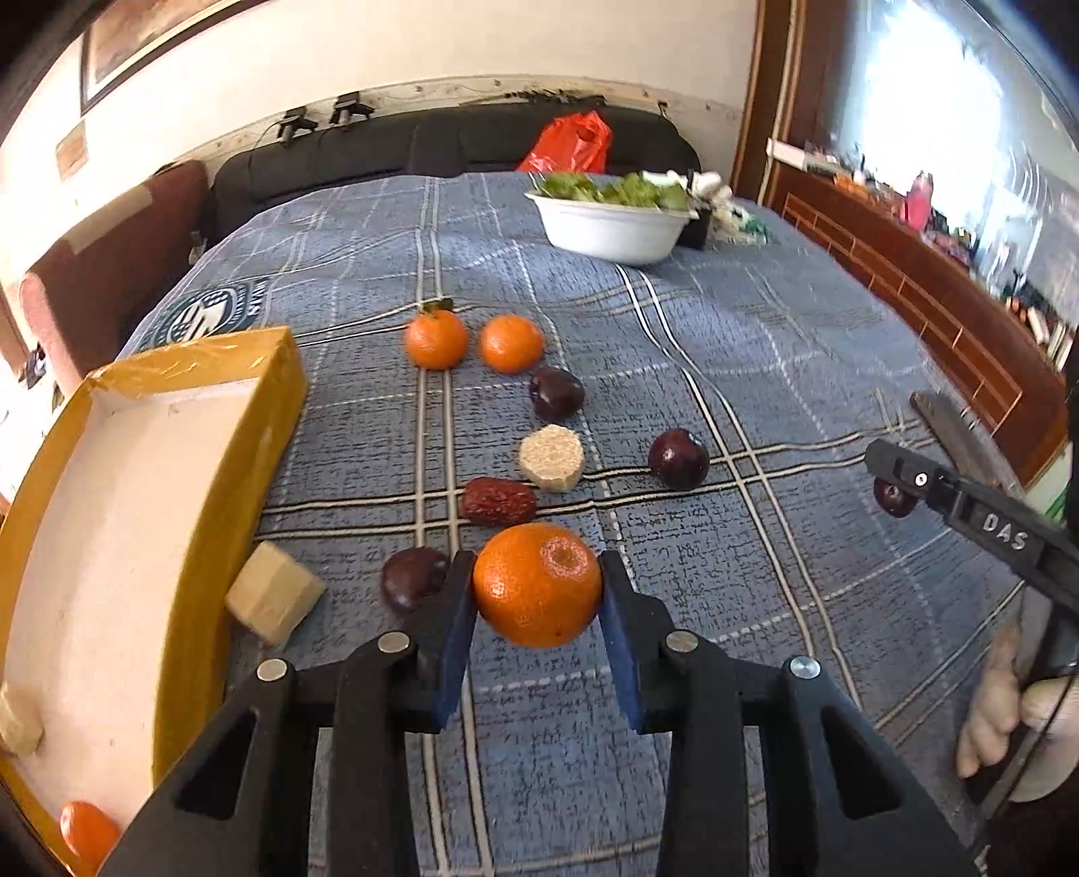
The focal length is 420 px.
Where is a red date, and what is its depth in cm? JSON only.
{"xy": [498, 500], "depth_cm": 16.4}
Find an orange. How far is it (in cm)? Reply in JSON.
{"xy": [538, 585], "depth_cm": 9.5}
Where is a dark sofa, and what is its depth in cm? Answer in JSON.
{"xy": [432, 152], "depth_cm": 109.2}
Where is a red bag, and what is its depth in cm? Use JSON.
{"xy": [570, 146], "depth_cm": 83.6}
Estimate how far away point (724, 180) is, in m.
1.38
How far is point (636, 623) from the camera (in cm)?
8.3
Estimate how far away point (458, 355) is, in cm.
23.2
